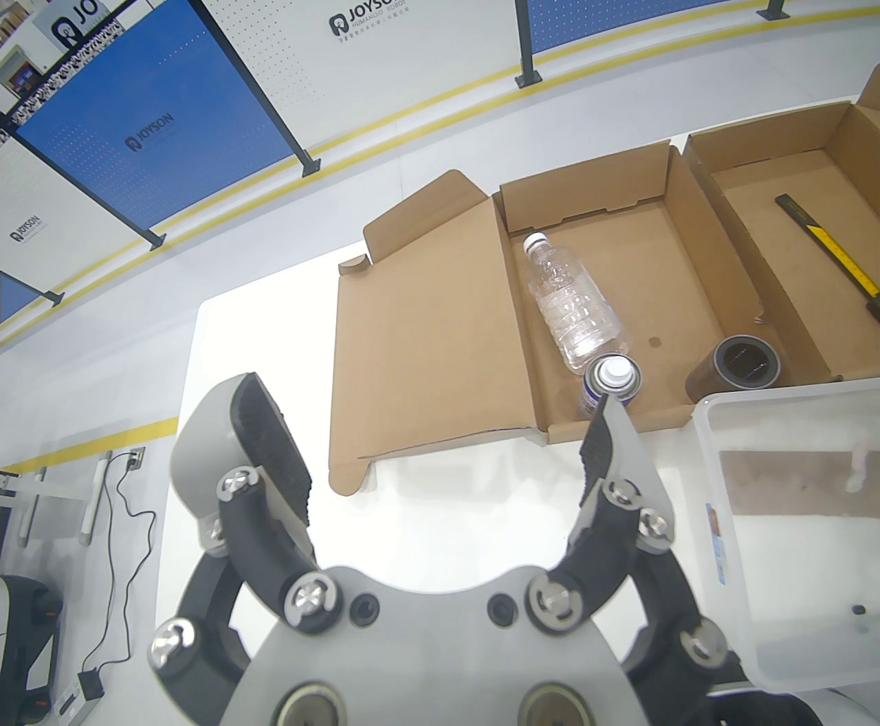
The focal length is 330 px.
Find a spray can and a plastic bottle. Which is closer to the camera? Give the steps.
Spray can: at (608, 379), depth ≈ 26.0 cm
Plastic bottle: at (573, 310), depth ≈ 34.3 cm
Compare the depths: 26.0 < 34.3
Answer: spray can
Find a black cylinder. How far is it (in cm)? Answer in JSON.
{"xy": [746, 361], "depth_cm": 27.2}
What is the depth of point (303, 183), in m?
2.15
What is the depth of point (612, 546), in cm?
7.1
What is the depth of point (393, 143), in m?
2.01
